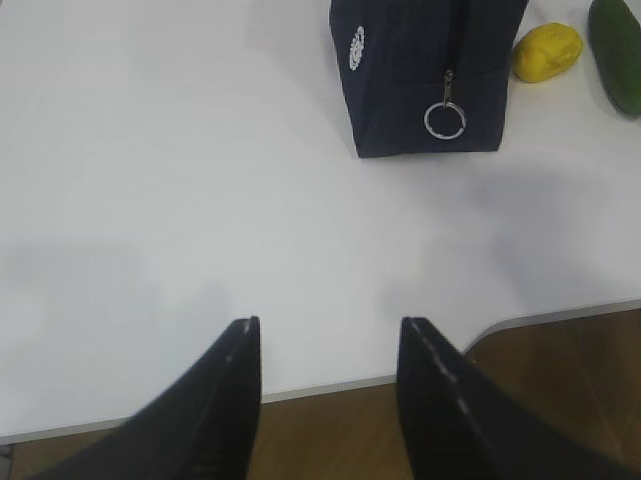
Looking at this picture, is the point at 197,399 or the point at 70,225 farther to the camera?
the point at 70,225

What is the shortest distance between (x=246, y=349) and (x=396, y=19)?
254 mm

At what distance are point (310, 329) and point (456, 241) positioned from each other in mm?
126

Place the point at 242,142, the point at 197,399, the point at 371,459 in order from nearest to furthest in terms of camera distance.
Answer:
the point at 197,399, the point at 371,459, the point at 242,142

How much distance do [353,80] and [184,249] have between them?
0.582ft

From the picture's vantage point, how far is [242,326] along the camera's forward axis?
0.11 meters

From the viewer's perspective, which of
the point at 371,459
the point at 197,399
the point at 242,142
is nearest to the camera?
the point at 197,399

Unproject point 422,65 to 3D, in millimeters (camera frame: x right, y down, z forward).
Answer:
(62, -101, 311)

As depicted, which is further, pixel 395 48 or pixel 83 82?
pixel 83 82

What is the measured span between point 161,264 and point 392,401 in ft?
0.60

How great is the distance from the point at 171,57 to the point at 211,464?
1.552ft

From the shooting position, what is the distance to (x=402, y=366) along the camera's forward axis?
0.11 metres

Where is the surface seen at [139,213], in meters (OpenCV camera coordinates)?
(-0.140, -0.009, 0.376)

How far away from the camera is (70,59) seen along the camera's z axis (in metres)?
0.47

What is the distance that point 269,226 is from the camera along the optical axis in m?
0.37

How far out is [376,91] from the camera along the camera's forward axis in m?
0.34

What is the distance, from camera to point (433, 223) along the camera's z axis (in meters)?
0.37

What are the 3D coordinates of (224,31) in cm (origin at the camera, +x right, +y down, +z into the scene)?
(-10.1, -19.8, 50.4)

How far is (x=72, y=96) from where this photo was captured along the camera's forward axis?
44.8 cm

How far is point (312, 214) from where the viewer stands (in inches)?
14.72

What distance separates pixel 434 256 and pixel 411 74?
127 mm

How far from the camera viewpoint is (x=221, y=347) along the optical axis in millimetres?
98

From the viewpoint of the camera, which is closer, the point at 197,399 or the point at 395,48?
the point at 197,399
